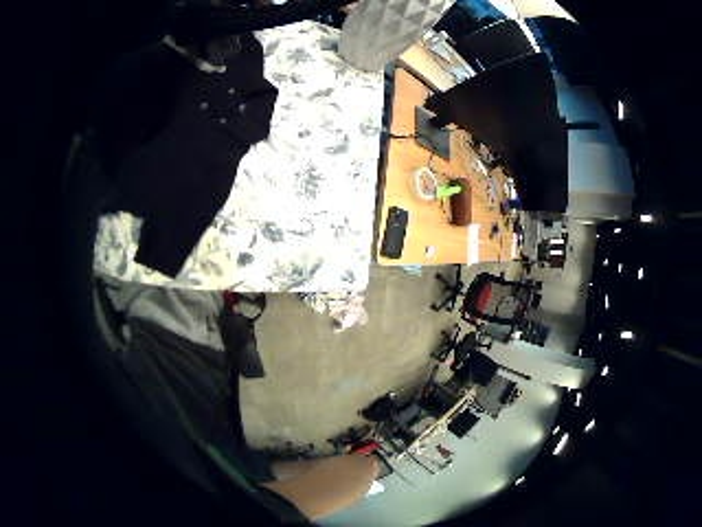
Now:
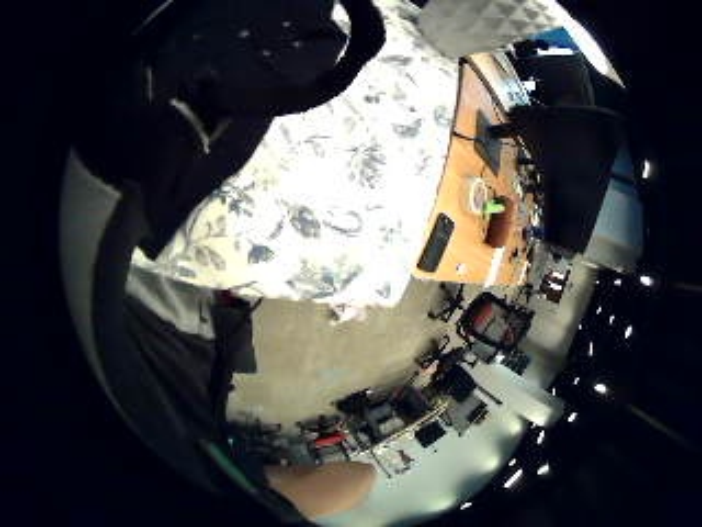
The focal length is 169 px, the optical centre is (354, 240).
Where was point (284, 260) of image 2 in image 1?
[262, 261]
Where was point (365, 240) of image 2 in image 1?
[320, 237]
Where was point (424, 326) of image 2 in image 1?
[429, 319]
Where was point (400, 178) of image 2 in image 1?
[338, 186]
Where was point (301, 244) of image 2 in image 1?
[272, 248]
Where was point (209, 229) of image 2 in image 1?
[209, 248]
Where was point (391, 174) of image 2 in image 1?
[330, 185]
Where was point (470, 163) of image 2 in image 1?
[414, 157]
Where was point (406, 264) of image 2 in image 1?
[361, 251]
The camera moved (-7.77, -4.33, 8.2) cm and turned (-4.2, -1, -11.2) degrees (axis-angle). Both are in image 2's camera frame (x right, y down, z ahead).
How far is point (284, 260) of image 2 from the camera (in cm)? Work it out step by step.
In image 1: (262, 261)
Lens distortion: too large to triangulate
Estimated depth ~ 22.5 cm
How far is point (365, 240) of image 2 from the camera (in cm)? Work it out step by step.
In image 1: (320, 237)
Lens distortion: small
With the camera's turn undone = (320, 237) rotated by (4.2, 1, 11.2) degrees = (325, 218)
Parallax in x = 325 - 365 = -40 px
Pixels from centre = 325 - 354 = -29 px
Depth = (focal length * move right - pixels from centre * move ahead) / parallax = (169 * (-7.77) - (-29) * 8.2) / (-40) = (-1313.13 - (-237.8)) / (-40) = -1075.33 / (-40) = 26.9 cm
